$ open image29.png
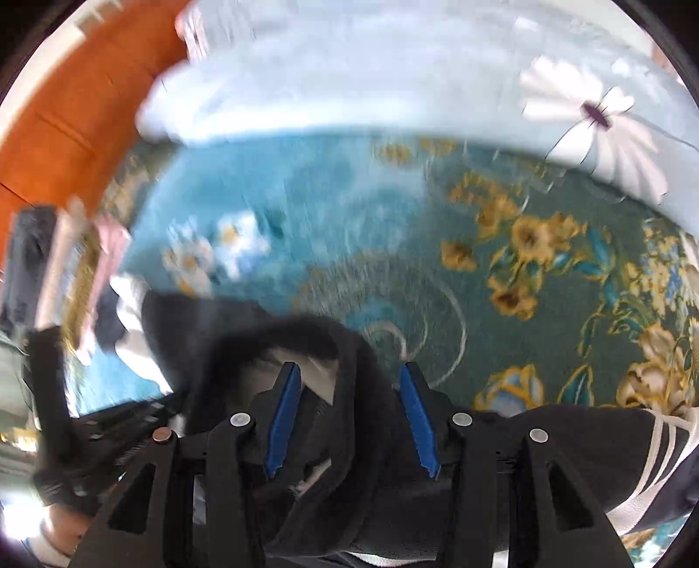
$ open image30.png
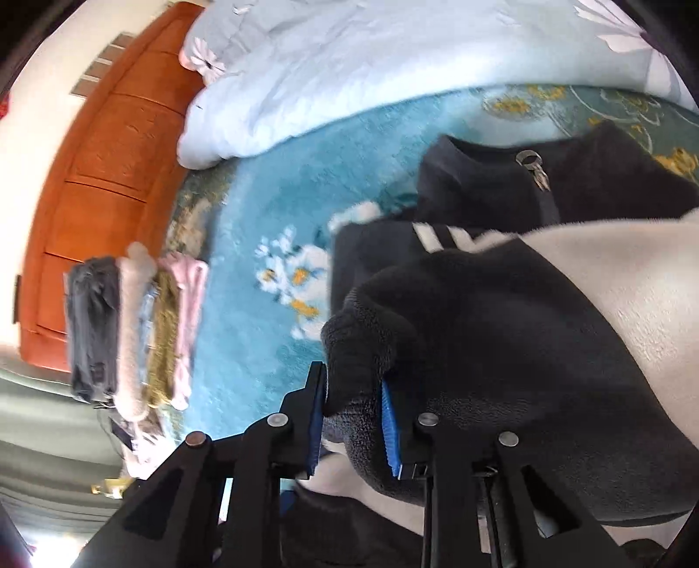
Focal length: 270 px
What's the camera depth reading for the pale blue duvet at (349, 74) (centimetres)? 24.5
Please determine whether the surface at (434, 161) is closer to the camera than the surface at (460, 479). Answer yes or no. no
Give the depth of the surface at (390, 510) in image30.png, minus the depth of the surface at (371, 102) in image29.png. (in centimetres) -11.6
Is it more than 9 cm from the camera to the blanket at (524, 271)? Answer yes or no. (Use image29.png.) yes
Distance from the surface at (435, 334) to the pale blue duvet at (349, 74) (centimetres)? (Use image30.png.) 32.2
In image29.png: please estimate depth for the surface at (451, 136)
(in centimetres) 24.4
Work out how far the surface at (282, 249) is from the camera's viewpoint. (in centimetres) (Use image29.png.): 27.9
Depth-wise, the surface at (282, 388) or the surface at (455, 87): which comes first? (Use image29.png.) surface at (282, 388)
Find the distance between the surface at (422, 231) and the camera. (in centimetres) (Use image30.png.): 16.2
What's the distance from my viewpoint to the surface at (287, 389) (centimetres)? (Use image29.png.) 9.2
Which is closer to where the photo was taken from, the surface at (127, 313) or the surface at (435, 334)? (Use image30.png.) surface at (435, 334)
